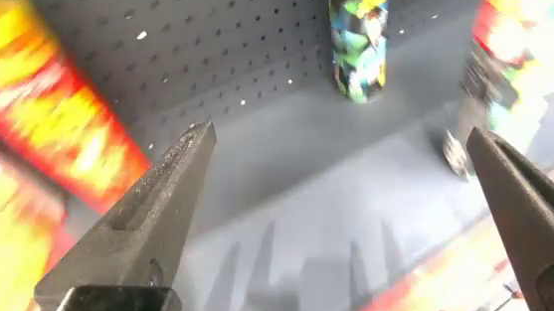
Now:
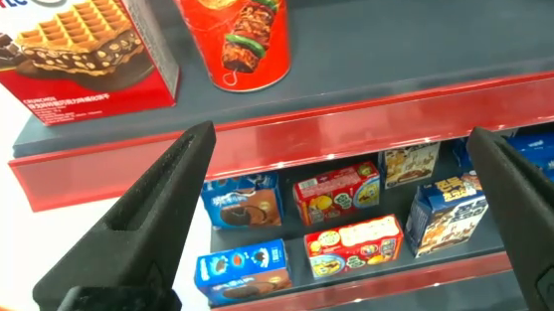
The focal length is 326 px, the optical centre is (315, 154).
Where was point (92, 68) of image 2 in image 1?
out of view
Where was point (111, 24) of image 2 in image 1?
out of view
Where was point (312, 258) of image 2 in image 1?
out of view
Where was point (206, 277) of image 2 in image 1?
out of view
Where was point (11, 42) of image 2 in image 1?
out of view
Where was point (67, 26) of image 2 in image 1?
out of view
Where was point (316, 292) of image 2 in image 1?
out of view
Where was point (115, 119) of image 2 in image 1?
out of view
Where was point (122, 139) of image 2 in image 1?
out of view
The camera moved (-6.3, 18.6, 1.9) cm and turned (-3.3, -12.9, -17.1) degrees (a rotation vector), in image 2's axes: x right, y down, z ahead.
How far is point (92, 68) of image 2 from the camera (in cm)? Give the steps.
In image 1: out of view, so can't triangulate
Estimated depth ≈ 19.5 cm
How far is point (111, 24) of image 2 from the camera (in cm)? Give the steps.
In image 1: out of view, so can't triangulate
Estimated depth ≈ 17.9 cm
